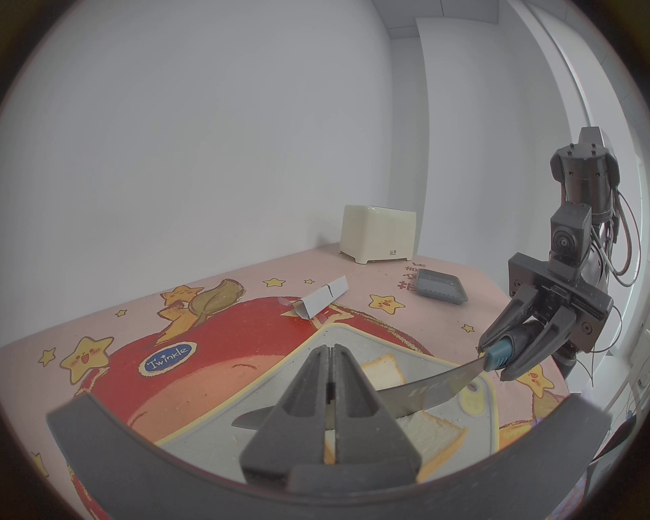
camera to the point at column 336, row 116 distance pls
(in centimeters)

It's roughly 53.2 centimeters from the lens.

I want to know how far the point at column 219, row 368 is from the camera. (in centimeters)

Estimated at 12.4 centimeters.

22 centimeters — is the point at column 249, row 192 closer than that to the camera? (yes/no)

No

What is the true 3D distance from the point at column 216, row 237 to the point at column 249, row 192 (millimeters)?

My estimate is 114 millimeters.

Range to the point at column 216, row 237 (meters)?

Maybe 0.298 meters.

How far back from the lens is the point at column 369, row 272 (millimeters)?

Depth: 397 millimeters.

